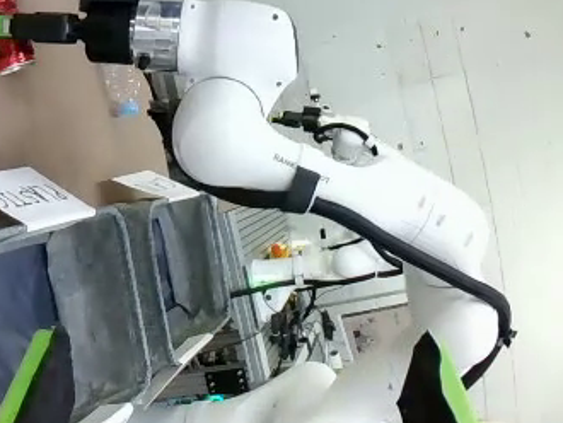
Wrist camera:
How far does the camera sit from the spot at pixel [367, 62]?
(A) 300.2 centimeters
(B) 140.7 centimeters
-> A
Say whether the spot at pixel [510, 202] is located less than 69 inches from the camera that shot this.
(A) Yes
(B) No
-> B
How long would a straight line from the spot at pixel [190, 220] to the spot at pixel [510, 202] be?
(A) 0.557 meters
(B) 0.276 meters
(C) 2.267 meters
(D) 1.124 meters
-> C
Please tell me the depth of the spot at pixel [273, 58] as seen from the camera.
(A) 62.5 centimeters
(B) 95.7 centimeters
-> A
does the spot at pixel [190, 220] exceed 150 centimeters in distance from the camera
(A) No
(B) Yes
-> A
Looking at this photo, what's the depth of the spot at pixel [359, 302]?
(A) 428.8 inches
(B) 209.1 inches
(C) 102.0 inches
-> C
